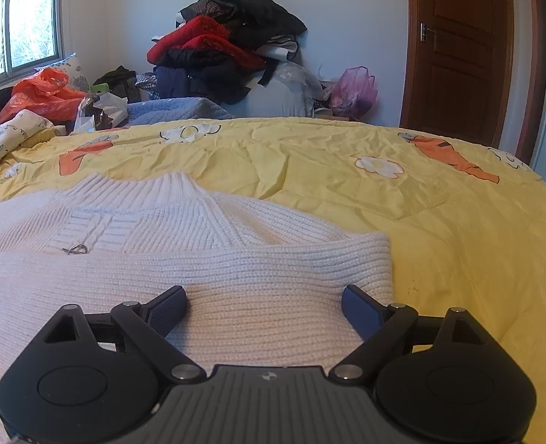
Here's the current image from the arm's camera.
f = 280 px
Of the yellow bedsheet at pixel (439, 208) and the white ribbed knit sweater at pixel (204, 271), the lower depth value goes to the white ribbed knit sweater.
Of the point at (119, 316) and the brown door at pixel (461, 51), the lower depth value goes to the point at (119, 316).
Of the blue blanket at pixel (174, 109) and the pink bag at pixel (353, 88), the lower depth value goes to the blue blanket.
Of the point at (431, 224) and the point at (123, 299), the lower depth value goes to the point at (123, 299).
